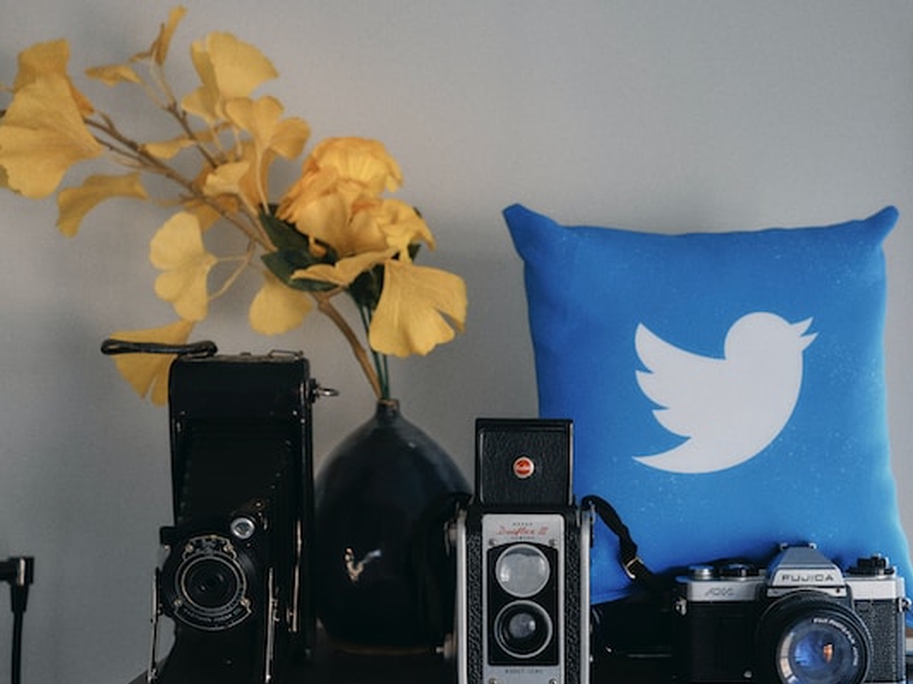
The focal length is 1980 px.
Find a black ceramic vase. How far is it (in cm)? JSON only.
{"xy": [385, 537], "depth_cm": 123.2}
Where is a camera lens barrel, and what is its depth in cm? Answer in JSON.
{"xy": [812, 648], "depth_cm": 113.2}
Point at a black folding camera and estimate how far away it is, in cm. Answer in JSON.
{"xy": [234, 530], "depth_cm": 113.2}
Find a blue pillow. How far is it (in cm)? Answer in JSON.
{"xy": [719, 388], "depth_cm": 123.0}
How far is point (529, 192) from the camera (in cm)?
142.2
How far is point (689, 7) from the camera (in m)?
1.430
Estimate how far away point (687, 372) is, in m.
1.231
